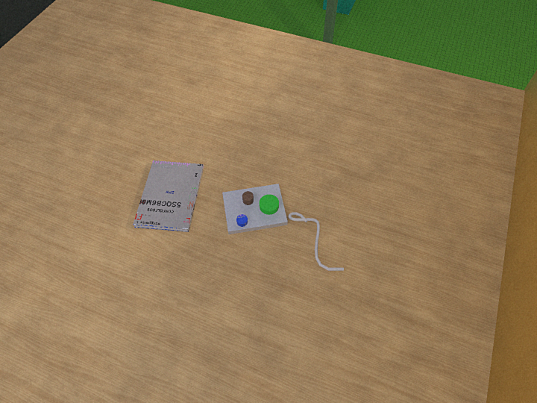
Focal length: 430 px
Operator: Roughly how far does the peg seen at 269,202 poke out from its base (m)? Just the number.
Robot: 0.015
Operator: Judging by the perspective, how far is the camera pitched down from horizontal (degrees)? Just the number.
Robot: 57
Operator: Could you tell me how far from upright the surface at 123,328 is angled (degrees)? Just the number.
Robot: 90
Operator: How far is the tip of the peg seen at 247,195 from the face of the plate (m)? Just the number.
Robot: 0.019
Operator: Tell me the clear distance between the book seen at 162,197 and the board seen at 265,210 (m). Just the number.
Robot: 0.058
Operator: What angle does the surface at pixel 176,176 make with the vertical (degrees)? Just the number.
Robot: 90
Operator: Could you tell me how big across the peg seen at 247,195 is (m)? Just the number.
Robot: 0.025
